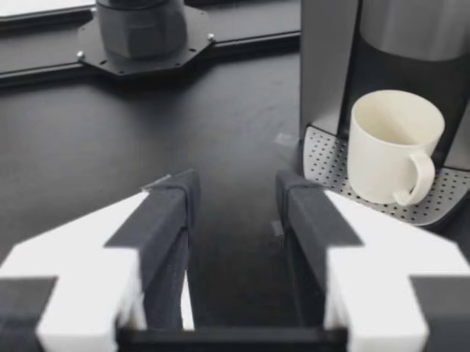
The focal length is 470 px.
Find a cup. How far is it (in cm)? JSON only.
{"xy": [397, 126], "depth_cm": 45.9}
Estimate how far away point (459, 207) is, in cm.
47.8
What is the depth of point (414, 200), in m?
0.41
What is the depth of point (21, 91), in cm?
65.9
